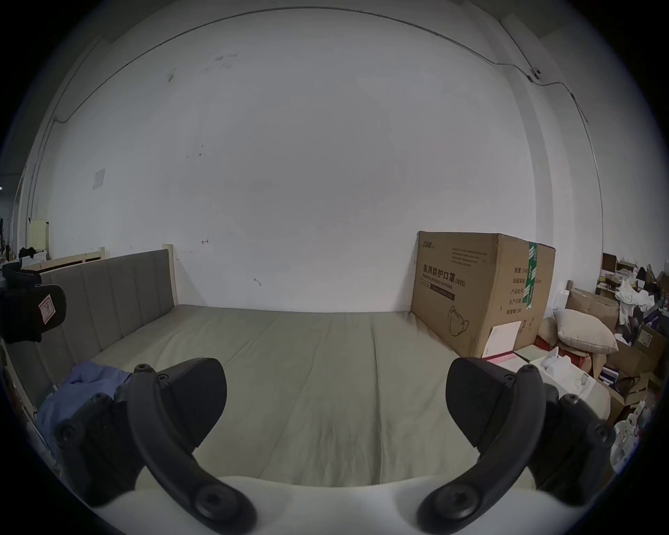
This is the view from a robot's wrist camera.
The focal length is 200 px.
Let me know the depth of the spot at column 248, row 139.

36 in

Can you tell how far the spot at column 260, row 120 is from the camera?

35 in

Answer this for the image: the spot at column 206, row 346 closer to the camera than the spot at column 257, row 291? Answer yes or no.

yes

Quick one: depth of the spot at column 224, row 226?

39 in

